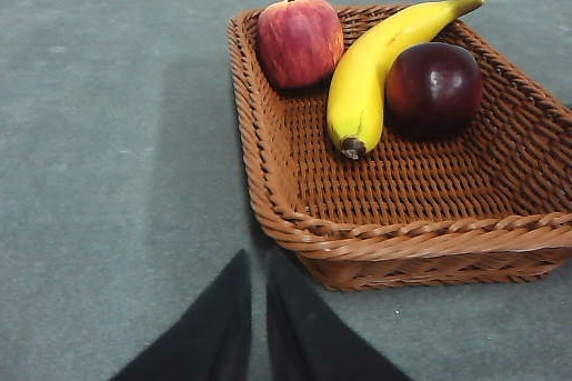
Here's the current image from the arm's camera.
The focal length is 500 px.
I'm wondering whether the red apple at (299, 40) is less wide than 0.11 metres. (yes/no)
yes
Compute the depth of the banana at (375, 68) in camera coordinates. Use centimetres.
roughly 37.2 centimetres
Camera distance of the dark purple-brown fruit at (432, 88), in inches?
roughly 13.1 inches
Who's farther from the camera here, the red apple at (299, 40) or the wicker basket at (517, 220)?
the red apple
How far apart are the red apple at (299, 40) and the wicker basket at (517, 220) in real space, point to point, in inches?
roughly 8.4 inches
